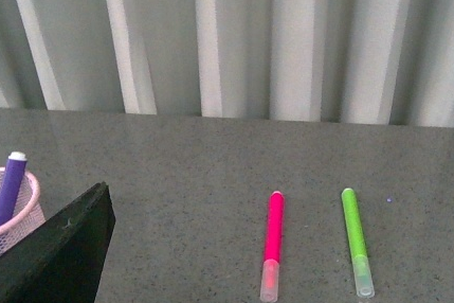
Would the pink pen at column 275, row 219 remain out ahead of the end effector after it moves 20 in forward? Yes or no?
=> no
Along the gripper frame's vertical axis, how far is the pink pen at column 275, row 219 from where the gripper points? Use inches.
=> down: 10.2 in
